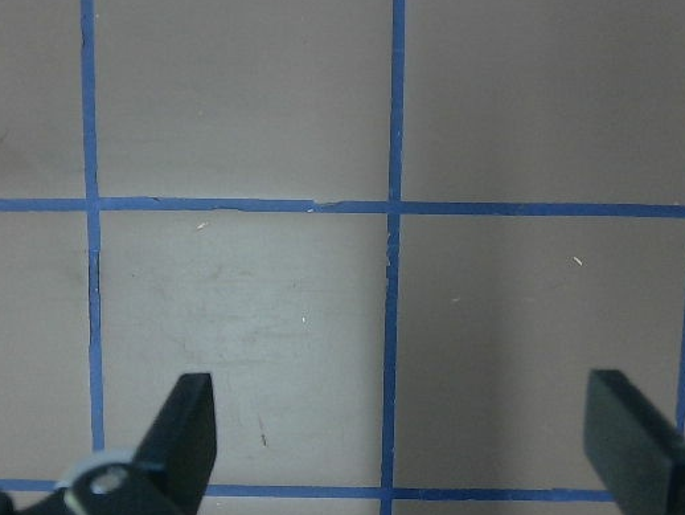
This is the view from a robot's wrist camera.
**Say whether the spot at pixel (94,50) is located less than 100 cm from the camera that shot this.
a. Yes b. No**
a

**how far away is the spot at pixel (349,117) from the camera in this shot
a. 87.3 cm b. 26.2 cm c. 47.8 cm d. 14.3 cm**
c

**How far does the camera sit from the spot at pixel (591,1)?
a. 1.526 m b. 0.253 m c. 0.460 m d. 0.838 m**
c

